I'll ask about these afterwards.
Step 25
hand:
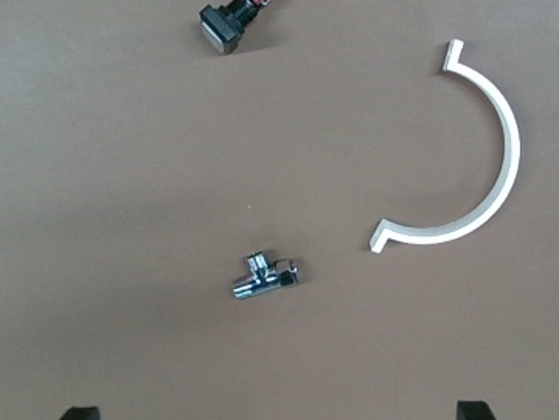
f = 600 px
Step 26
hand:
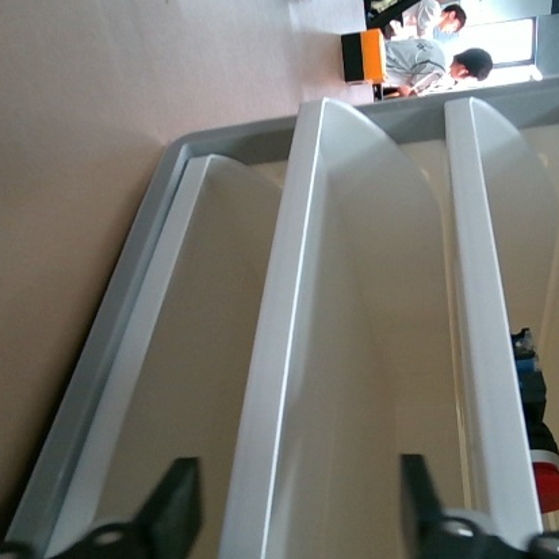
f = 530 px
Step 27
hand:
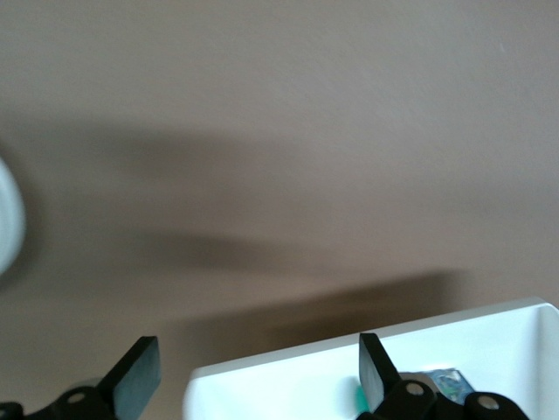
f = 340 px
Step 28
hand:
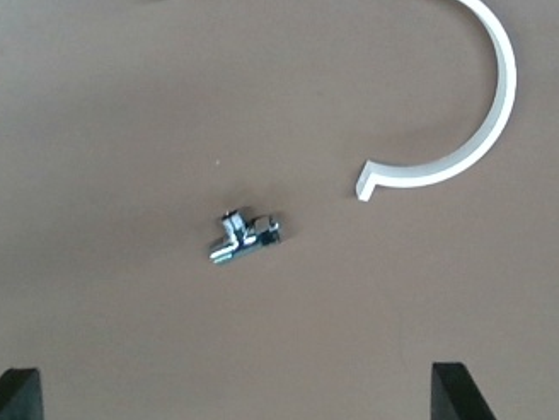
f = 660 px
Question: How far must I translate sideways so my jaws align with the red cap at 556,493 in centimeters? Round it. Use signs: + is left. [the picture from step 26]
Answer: -10

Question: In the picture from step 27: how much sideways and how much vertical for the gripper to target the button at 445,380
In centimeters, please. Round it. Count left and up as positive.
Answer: [-13, -7]

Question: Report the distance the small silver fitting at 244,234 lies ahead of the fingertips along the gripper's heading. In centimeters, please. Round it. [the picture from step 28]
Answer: 37

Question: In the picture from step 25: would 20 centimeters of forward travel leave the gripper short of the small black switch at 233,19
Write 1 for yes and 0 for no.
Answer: 1

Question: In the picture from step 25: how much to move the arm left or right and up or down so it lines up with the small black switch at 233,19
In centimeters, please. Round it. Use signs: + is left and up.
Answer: [+6, +17]

